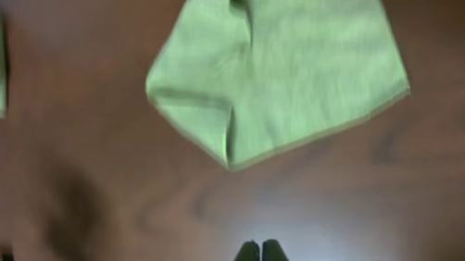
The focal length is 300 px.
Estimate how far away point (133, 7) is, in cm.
41.8
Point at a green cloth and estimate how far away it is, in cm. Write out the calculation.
Pixel: (276, 69)
Endpoints: (153, 102), (385, 14)
Size in the image = sqrt((385 - 153)**2 + (102 - 14)**2) = 248 px
True size ~ 29.1 cm
Depth = focal length * true size / size in the image = 300 * 29.1 / 248 = 35.2 cm
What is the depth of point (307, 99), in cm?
34.3
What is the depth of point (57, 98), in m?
0.472
